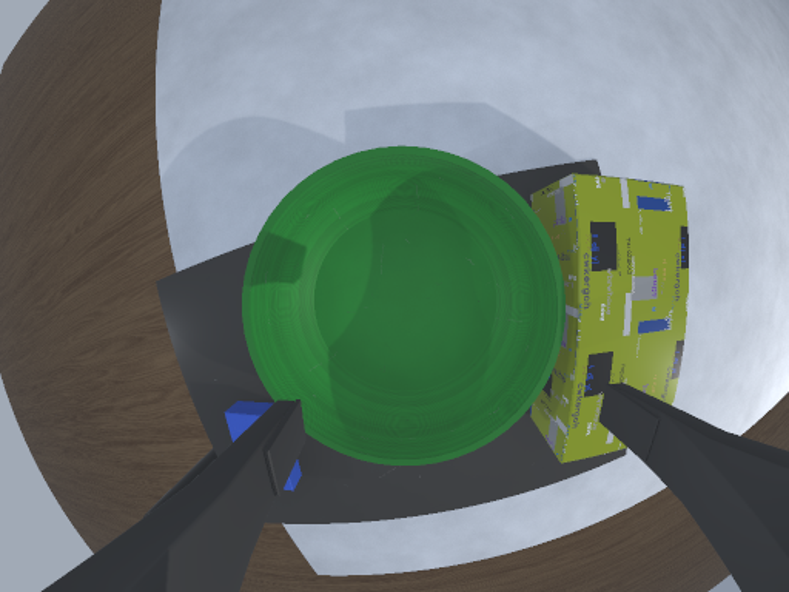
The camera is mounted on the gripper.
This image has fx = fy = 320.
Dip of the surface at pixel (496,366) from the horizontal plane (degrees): 58
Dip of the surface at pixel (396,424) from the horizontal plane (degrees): 67
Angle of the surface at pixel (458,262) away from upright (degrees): 90
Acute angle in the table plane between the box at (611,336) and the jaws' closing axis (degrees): 87
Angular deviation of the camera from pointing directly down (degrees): 8
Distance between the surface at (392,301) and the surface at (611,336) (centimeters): 11.3
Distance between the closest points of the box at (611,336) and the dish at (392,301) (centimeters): 0.5
